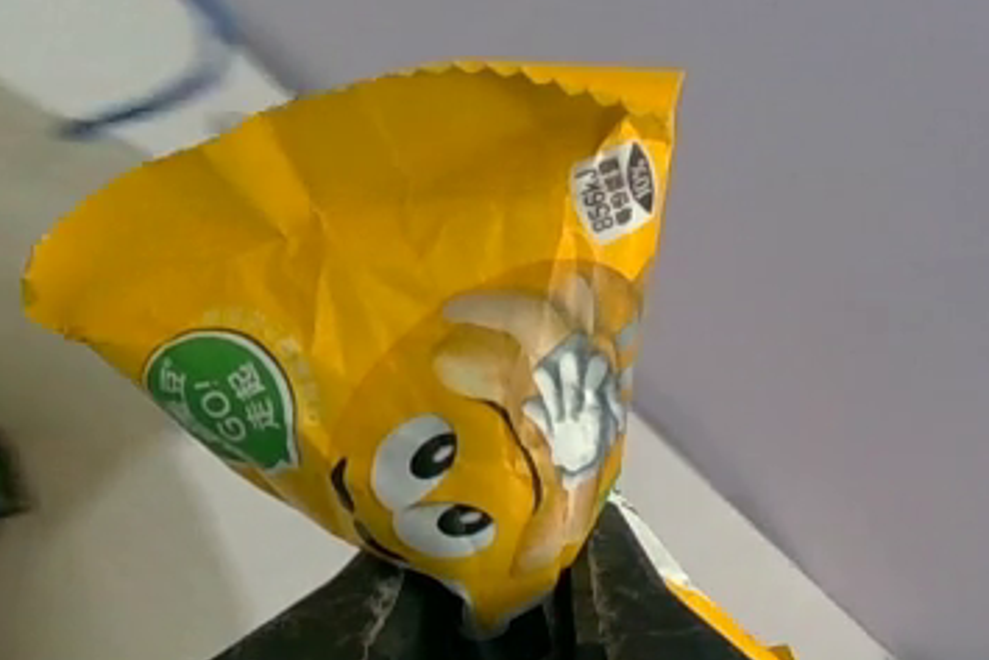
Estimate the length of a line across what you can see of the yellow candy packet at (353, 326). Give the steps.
Physical size ≈ 4.8 cm
Edge pixels: (255, 484), (517, 66)
Size in pixels = √((517 - 255)² + (484 - 66)²) = 493 px
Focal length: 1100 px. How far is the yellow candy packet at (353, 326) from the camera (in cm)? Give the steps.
Distance = focal length · physical size / size in pixels = 1100 · 4.8 / 493 = 10.7 cm
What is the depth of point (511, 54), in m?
0.638
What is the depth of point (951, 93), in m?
0.576
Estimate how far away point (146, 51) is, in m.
0.653
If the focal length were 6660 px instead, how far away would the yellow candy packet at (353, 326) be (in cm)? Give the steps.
Distance = focal length · physical size / size in pixels = 6660 · 4.8 / 493 = 64.8 cm
